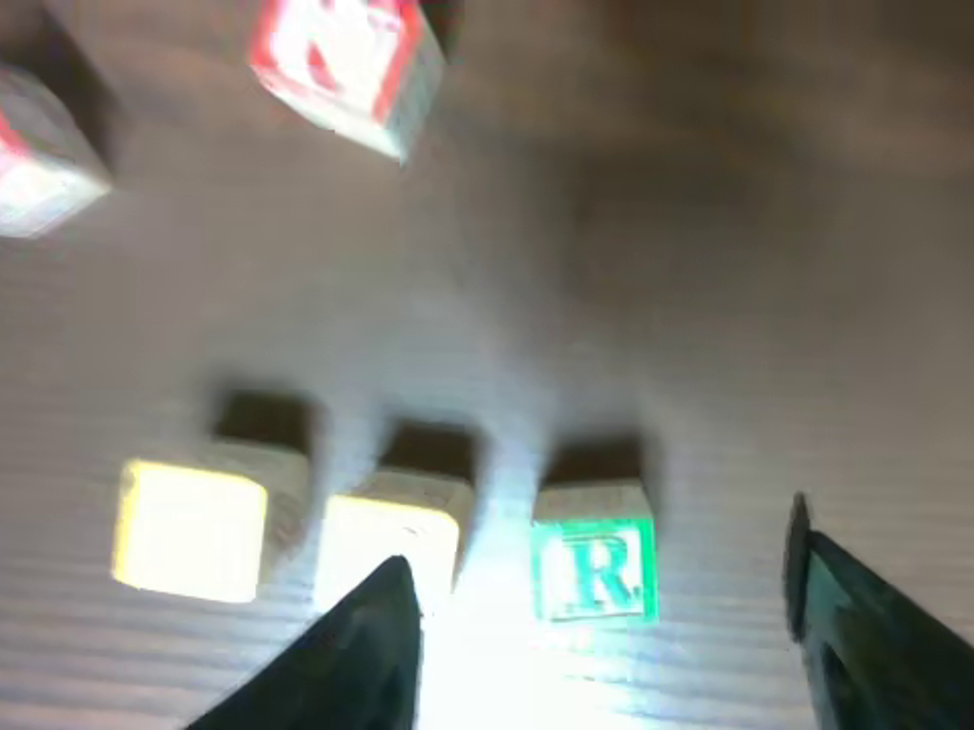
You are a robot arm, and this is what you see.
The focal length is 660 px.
- If the gripper were directly over the red-faced cube at pixel <23, 171> but should be over the yellow-faced cube at pixel <191, 524>, which way should it shift to correct the error, right or left?
- right
- In an image editor, if I drag the red-faced cube at pixel <23, 171> horizontally until it overlaps the gripper, which direction, right or left, do I drag?
- right
- Taking error as where the robot ended minus where it should be, in image x increasing rightward: if it should be at the green-lettered cube at pixel <591, 520> but ended at the yellow-faced cube at pixel <191, 524>, is the error negative or positive?
- negative
